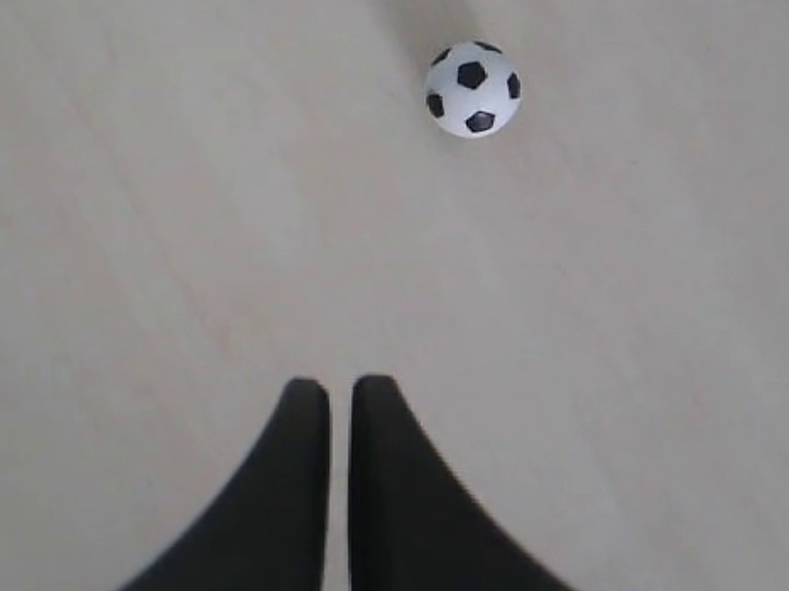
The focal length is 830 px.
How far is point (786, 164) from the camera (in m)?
0.315
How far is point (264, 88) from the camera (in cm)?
33.3
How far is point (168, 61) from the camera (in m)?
0.337
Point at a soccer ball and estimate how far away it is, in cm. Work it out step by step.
Position in the image: (473, 85)
Endpoints: (451, 48), (493, 133)
Span in the image = √((493 − 451)² + (133 − 48)²) = 95 px
True span ≈ 3.4 cm
Distance from the camera = focal length × true span ÷ span in the image = 830 × 3.4 ÷ 95 = 29.7 cm
